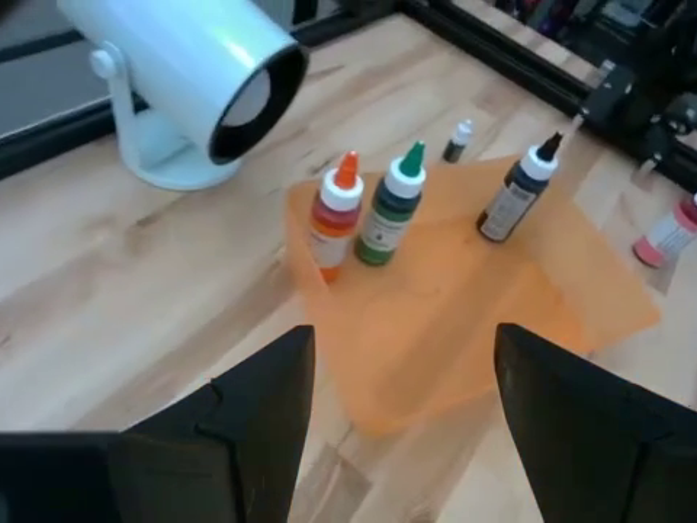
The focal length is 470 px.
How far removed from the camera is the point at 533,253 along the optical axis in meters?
0.456

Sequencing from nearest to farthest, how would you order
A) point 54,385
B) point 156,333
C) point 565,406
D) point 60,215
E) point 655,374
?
point 565,406, point 54,385, point 156,333, point 60,215, point 655,374

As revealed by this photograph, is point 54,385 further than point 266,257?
No

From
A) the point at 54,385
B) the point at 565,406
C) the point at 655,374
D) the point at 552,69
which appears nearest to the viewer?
the point at 565,406

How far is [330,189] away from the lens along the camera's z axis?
30.8cm

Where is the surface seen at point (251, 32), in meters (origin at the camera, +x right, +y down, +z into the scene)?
(-0.062, -0.148, 0.308)

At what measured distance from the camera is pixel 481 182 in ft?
1.423

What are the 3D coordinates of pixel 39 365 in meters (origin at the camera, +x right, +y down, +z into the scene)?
(-0.192, 0.065, 0.298)

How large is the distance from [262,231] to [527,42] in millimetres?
598

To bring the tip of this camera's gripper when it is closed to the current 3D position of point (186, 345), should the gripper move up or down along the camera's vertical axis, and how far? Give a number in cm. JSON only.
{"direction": "down", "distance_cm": 3.7}

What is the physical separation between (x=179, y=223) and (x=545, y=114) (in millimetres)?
505

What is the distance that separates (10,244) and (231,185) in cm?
16.9

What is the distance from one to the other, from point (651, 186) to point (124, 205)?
1.997 ft

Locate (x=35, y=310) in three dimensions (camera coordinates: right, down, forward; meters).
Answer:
(-0.208, 0.032, 0.318)

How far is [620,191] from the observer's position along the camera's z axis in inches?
22.24

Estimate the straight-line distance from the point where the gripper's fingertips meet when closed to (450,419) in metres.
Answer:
0.255

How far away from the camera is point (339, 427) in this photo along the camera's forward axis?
12.44 inches

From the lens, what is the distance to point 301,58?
1.147ft

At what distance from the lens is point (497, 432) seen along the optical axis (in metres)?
0.339

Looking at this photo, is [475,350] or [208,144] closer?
[208,144]

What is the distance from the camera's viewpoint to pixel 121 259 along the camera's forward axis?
35.5 centimetres

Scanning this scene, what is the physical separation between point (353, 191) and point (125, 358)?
186 mm

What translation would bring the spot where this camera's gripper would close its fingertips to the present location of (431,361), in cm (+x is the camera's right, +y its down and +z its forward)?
(5.1, 5.7, 25.4)

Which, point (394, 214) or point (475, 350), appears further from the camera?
point (475, 350)

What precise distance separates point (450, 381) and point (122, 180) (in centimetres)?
31.2

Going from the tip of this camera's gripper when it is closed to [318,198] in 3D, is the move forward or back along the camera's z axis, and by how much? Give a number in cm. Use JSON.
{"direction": "forward", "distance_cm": 21.1}

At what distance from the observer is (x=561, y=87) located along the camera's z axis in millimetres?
662
